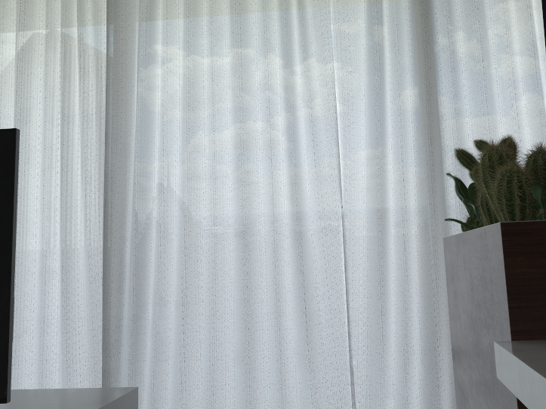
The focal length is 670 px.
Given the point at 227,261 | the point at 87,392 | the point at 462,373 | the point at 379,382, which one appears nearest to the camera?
the point at 462,373

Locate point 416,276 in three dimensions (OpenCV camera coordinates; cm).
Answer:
(63, 31, 295)

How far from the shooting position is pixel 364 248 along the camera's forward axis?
9.81 feet

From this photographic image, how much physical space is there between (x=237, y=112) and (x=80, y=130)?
0.78m

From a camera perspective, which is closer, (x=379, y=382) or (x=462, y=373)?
(x=462, y=373)

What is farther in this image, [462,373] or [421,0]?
[421,0]

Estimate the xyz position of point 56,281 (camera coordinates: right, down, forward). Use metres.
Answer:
(-1.01, 0.35, 3.22)

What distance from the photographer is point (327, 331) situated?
297 cm

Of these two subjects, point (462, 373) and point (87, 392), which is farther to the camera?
point (87, 392)

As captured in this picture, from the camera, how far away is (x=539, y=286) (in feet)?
3.82

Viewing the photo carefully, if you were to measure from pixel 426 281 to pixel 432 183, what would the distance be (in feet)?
1.39

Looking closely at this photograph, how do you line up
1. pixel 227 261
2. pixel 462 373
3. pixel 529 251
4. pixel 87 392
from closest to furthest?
pixel 529 251 < pixel 462 373 < pixel 87 392 < pixel 227 261

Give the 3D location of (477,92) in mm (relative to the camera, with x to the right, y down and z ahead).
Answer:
(912, -498, 2910)

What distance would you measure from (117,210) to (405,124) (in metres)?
1.38

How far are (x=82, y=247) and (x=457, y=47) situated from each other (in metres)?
1.98

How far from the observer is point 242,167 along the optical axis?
3.02 meters

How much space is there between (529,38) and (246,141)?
135 centimetres

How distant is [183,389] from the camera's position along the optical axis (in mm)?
3009

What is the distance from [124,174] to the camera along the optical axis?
318cm

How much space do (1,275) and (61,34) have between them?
5.94 feet

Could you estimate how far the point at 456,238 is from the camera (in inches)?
72.4

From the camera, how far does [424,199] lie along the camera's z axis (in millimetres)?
2933

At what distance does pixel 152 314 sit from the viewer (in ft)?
10.1
